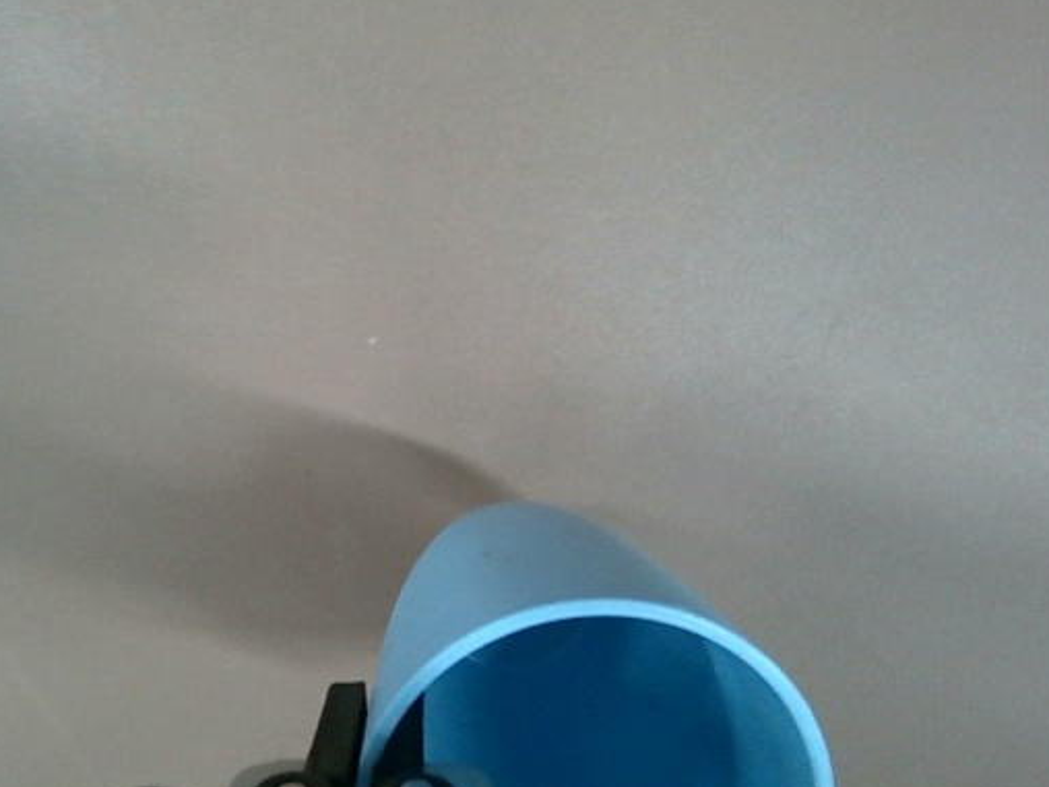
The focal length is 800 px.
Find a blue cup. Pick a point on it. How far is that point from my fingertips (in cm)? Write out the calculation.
Where the fingertips would meet: pixel (373, 763), depth ≈ 16.4 cm
Blue cup: pixel (622, 721), depth ≈ 19.3 cm
Forward = object depth - fingertip depth = 19.3 - 16.4 = 2.9 cm
Right of the fingertips ≈ 5.8 cm
Down from the fingertips ≈ 0.1 cm
Distance = sqrt(forward^2 + right^2 + down^2) = sqrt(2.9^2 + 5.8^2 + 0.1^2) = 6.5 cm
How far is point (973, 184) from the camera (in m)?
0.223
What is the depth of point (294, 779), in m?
0.124
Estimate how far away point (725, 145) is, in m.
0.217
